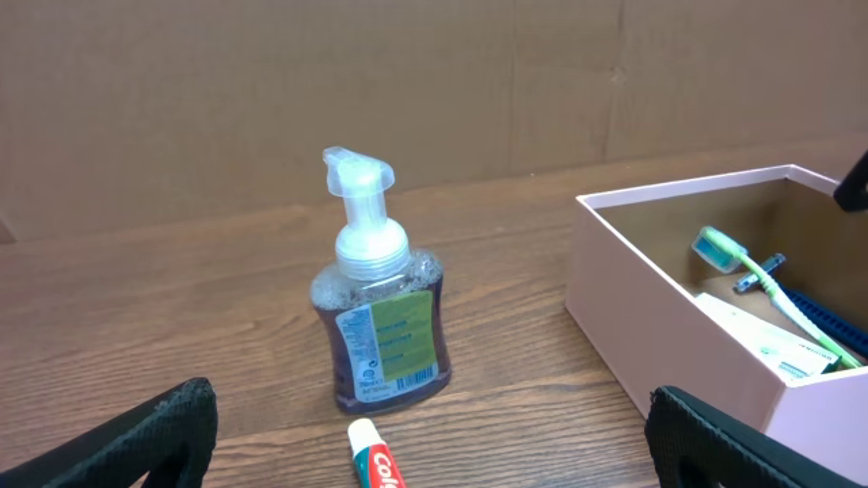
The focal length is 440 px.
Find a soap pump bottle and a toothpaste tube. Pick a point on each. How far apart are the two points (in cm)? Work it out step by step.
Soap pump bottle: at (375, 290), depth ≈ 25.2 cm
Toothpaste tube: at (372, 456), depth ≈ 24.7 cm
Gap in the image plane ≈ 9.3 cm
Depth gap = 25.2 - 24.7 = 0.5 cm
Straight-line distance = sqrt(gap in the image plane^2 + depth gap^2) = sqrt(9.3^2 + 0.5^2) = 9.3 cm
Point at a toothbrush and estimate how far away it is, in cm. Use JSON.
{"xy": [719, 250], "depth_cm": 34.9}
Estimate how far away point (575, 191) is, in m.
0.580
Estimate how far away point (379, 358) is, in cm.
27.2
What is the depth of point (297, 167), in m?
0.584
